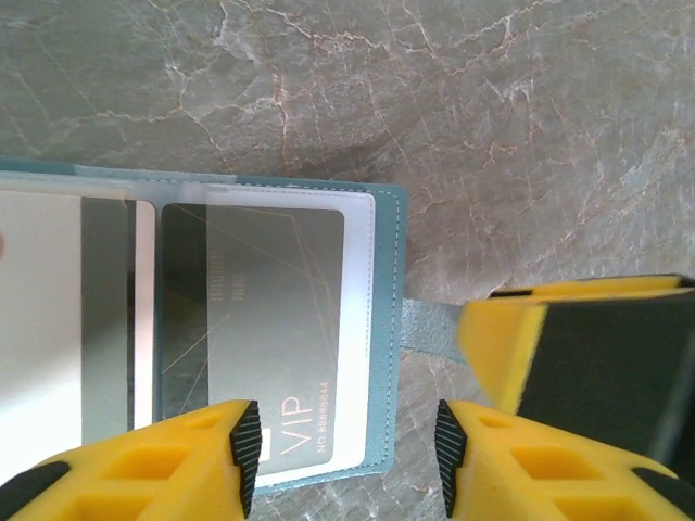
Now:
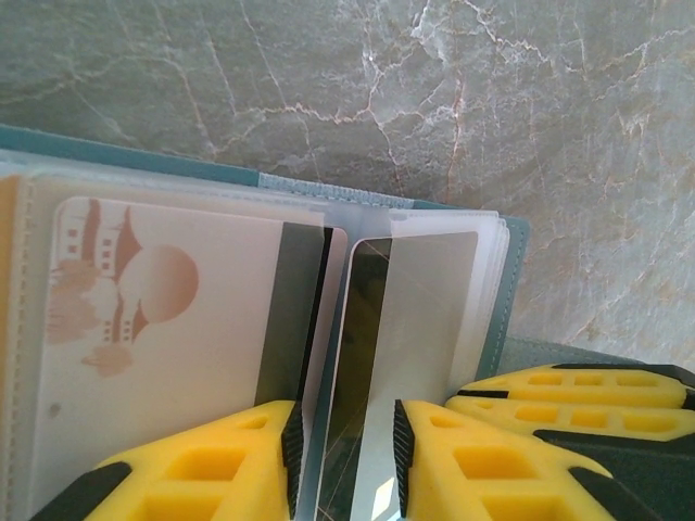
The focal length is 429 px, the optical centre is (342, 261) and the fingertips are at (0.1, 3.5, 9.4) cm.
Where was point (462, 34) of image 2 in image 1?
[270, 36]
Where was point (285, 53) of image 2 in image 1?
[88, 74]
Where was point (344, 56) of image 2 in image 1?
[147, 70]
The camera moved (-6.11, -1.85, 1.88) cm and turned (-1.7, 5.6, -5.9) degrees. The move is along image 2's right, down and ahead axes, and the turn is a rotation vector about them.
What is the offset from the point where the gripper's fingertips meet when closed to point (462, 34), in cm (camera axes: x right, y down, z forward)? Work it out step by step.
Match in image 1: (270, 36)
Lens distortion: small
Corrected for the turn = (270, 36) rotated by (1.7, -5.6, 5.9) degrees = (250, 6)
Disparity in x = 250 - 462 = -212 px
Pixels from centre = 250 - 342 = -92 px
Depth = (focal length * move right - pixels from centre * move ahead) / disparity = (429 * (-6.11) - (-92) * 1.88) / (-212) = (-2621.19 - (-172.96)) / (-212) = -2448.23 / (-212) = 11.5 cm
Right of the camera = (x - centre x) * depth / focal length = (462 - 342) * 11.5 / 429 = 3.2 cm
Down from the camera = (y - centre y) * depth / focal length = (34 - 261) * 11.5 / 429 = -6.1 cm
From the fingertips = (right, down, depth) - fingertips = (3.2, -6.1, 11.5) - (0.1, 3.5, 9.4) = (3.1, -9.6, 2.1) cm
Is that point where the fingertips would close? no
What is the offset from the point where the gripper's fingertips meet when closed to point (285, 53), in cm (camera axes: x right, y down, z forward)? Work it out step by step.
Match in image 1: (88, 74)
Lens distortion: small
Corrected for the turn = (88, 74) rotated by (1.7, -5.6, 5.9) degrees = (47, 16)
Disparity in x = 47 - 285 = -238 px
Pixels from centre = 47 - 342 = -295 px
Depth = (focal length * move right - pixels from centre * move ahead) / disparity = (429 * (-6.11) - (-295) * 1.88) / (-238) = (-2621.19 - (-554.6)) / (-238) = -2066.59 / (-238) = 8.7 cm
Right of the camera = (x - centre x) * depth / focal length = (285 - 342) * 8.7 / 429 = -1.2 cm
Down from the camera = (y - centre y) * depth / focal length = (53 - 261) * 8.7 / 429 = -4.2 cm
From the fingertips = (right, down, depth) - fingertips = (-1.2, -4.2, 8.7) - (0.1, 3.5, 9.4) = (-1.3, -7.7, -0.7) cm
Is that point where the fingertips would close? no
